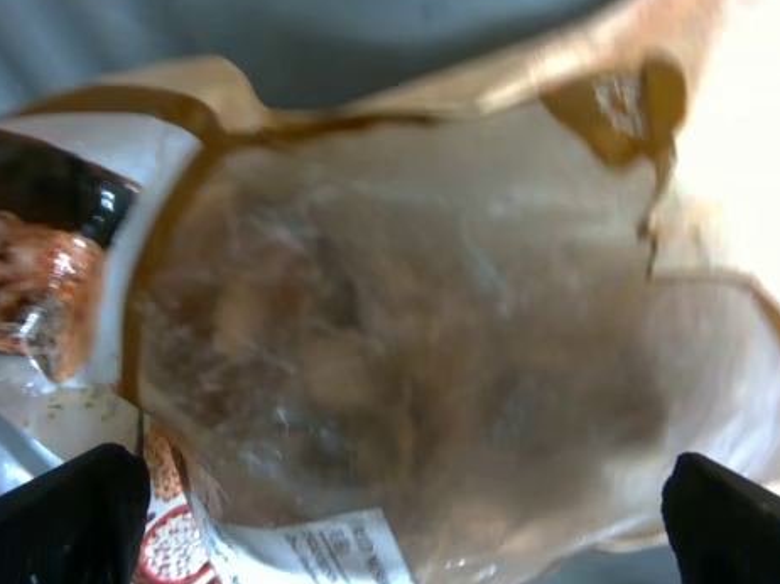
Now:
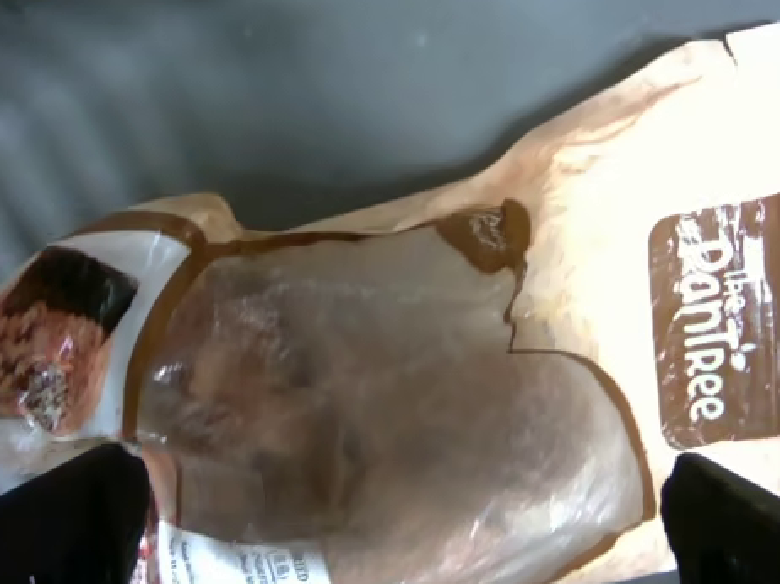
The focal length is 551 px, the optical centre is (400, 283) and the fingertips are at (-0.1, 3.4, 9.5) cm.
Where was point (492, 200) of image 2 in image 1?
[626, 55]
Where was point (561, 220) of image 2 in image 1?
[733, 77]
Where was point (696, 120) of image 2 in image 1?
out of view
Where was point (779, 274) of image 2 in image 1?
out of view
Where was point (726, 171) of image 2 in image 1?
out of view
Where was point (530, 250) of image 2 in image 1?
[683, 128]
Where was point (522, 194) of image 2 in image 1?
[673, 43]
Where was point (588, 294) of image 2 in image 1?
[764, 187]
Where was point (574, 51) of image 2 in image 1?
out of view
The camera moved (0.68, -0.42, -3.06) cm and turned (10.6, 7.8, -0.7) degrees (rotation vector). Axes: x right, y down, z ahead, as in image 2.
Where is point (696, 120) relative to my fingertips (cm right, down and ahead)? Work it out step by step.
In image 1: out of view, so can't triangulate
Depth ≈ 14.6 cm
Right of the camera = (x − centre x) × depth ÷ focal length = (696 − 400) × 14.6 ÷ 551 = 7.8 cm
Down from the camera = (y − centre y) × depth ÷ focal length = (120 − 283) × 14.6 ÷ 551 = -4.3 cm
Offset = (right, down, depth) − fingertips = (7.8, -4.3, 14.6) − (-0.1, 3.4, 9.5) = (7.9, -7.7, 5.1) cm
Between the fingers? no
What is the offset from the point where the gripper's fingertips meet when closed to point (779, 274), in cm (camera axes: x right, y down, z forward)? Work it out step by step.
In image 1: out of view, so can't triangulate
Depth ≈ 15.3 cm
Right of the camera ≈ 10.7 cm
Down from the camera ≈ -0.3 cm
Offset = (right, down, depth) − fingertips = (10.7, -0.3, 15.3) − (-0.1, 3.4, 9.5) = (10.8, -3.7, 5.8) cm
Between the fingers? no
